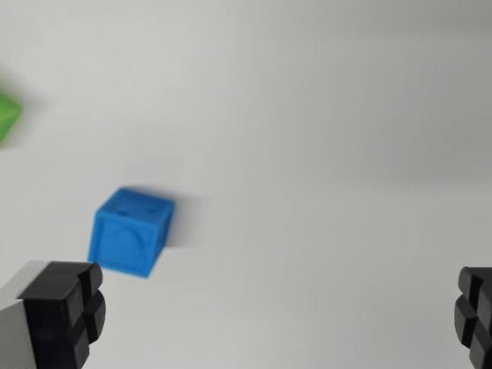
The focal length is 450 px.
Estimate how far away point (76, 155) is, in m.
0.416
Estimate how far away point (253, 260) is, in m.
0.451
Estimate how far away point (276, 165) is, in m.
0.419
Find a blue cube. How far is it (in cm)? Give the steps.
Pixel: (131, 232)
Edge pixels: (120, 272), (139, 192)
Size in the image = √((139 − 120)² + (272 − 192)²) = 82 px
True size ≈ 7.5 cm
Distance from the camera = focal length × true size ÷ size in the image = 450 × 7.5 ÷ 82 = 41.2 cm
